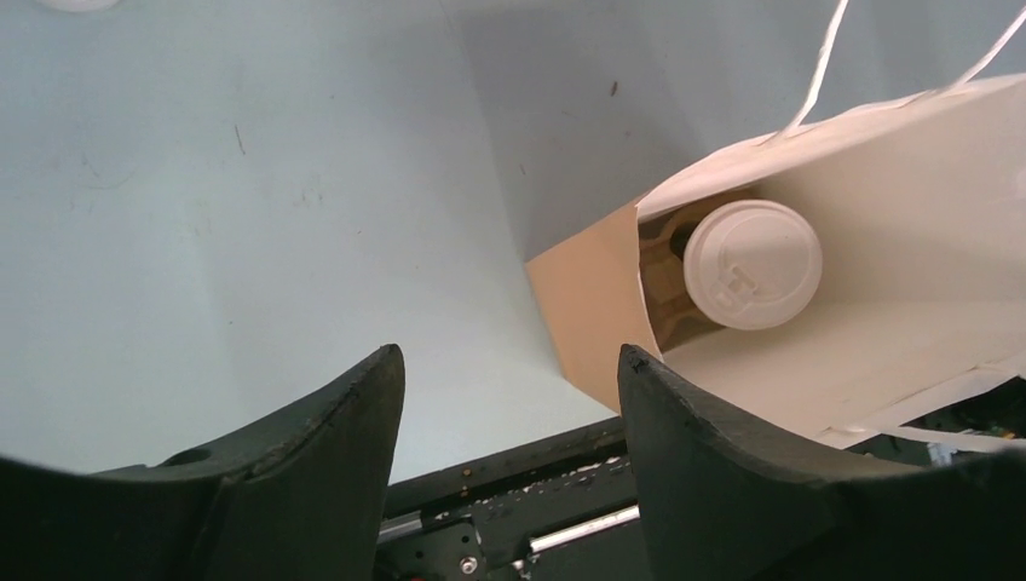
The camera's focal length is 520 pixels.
Side to side, the width of the white round lid at <753, 253> is about 3.5 inches.
The camera is separated from the white round lid at <753, 253> by 13.8 inches.
